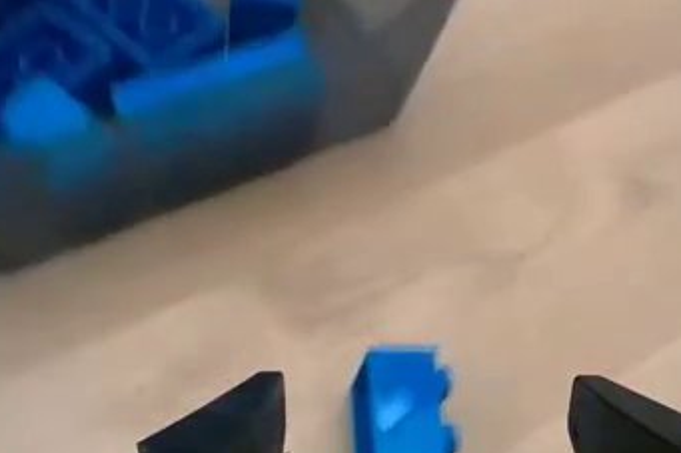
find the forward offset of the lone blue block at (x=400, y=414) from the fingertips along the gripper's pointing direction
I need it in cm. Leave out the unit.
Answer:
5.7
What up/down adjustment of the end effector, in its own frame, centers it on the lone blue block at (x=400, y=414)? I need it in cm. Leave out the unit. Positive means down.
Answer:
3.3
